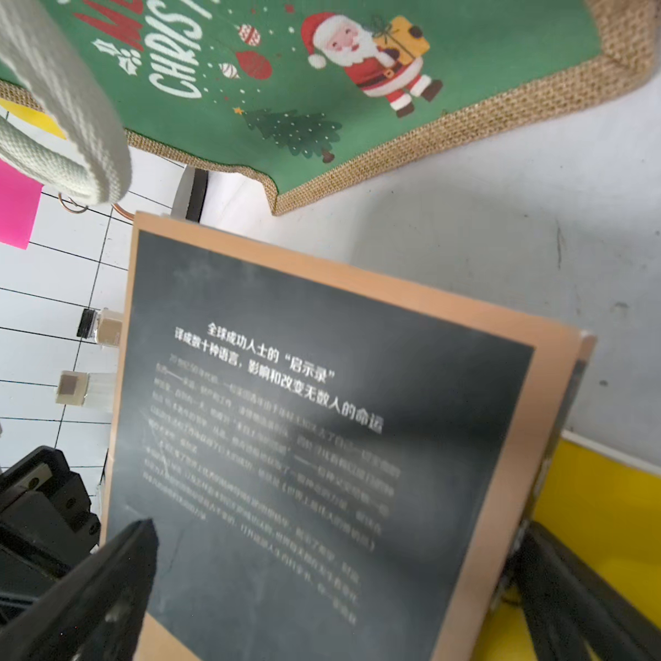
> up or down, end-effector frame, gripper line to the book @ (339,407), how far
30 mm up
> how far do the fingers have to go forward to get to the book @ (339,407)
about 13 mm
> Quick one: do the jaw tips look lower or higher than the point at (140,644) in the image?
higher
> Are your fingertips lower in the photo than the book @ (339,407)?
yes
